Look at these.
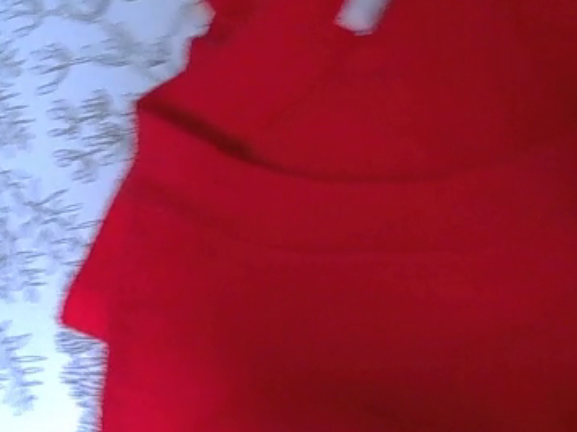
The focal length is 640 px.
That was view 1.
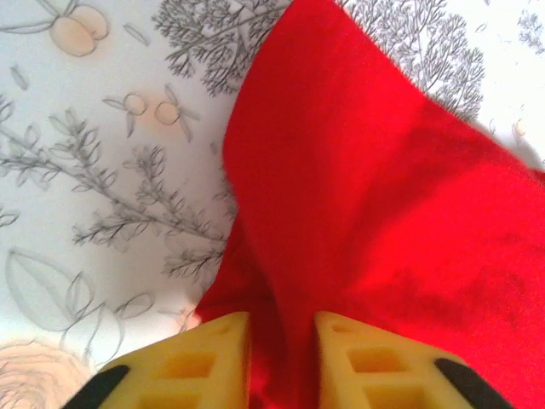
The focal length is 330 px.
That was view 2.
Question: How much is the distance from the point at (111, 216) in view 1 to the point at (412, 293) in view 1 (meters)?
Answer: about 0.092 metres

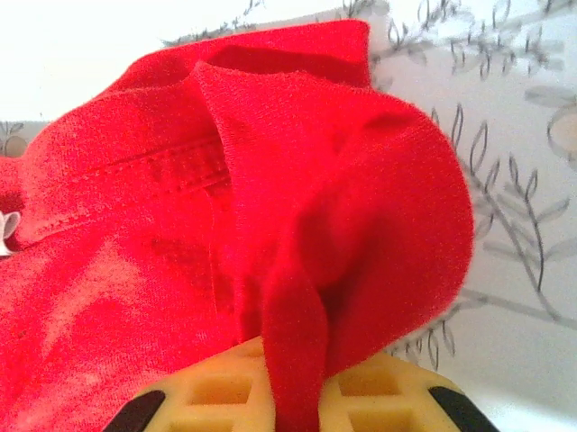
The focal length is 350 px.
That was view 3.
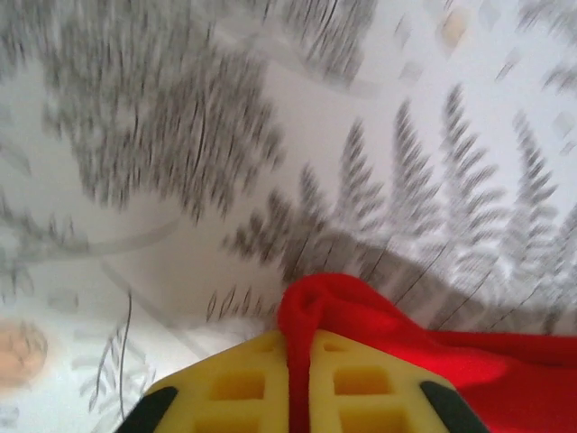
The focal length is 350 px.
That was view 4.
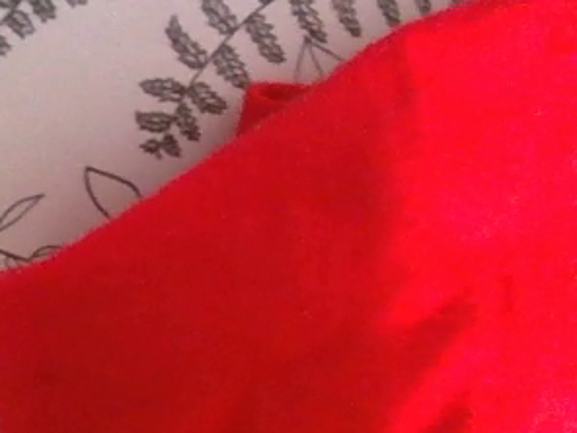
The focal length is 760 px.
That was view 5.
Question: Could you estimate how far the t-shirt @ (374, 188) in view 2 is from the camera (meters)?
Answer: about 0.120 metres

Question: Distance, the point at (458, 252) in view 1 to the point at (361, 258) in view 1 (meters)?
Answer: about 0.028 metres

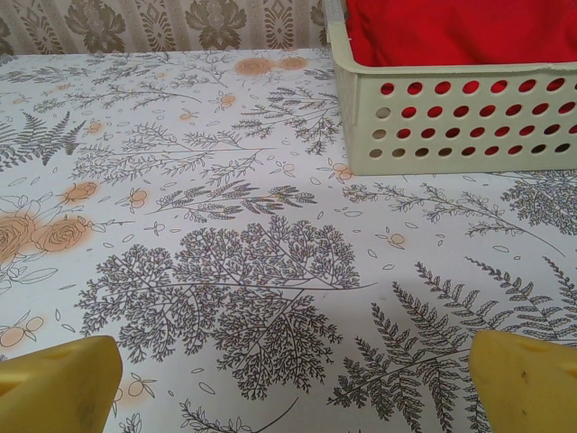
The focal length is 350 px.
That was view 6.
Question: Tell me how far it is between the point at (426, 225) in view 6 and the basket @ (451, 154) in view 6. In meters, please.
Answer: about 0.055 metres

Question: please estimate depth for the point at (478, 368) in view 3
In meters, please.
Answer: about 0.082 metres

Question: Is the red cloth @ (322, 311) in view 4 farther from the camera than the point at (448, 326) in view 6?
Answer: no

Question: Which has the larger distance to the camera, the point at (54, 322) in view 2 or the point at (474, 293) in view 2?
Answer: the point at (474, 293) in view 2

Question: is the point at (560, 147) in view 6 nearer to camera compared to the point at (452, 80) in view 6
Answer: no

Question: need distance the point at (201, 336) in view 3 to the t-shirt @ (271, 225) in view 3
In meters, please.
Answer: about 0.038 metres

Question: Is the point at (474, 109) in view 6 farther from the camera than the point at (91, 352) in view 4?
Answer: yes

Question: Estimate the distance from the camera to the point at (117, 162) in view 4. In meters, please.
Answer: about 0.091 metres

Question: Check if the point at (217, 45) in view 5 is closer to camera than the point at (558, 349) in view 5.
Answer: yes

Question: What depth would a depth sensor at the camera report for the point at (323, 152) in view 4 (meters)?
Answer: about 0.106 metres

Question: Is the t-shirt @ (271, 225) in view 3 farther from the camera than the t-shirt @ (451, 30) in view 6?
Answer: no

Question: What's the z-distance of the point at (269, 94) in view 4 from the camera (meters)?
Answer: about 0.099 metres

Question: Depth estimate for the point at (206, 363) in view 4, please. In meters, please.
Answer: about 0.073 metres

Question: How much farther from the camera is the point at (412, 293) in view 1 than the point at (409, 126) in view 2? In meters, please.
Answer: 0.056 metres

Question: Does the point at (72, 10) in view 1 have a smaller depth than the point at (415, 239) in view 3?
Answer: no

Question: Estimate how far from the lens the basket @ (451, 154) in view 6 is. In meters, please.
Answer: about 0.232 metres

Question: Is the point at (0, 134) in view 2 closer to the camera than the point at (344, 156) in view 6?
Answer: yes

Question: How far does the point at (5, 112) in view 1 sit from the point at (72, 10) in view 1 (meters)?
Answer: about 0.043 metres

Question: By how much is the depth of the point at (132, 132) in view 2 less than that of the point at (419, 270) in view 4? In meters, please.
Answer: 0.026 metres

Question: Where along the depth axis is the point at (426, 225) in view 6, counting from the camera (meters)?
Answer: about 0.216 metres

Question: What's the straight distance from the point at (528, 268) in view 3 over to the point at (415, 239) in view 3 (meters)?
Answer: about 0.029 metres

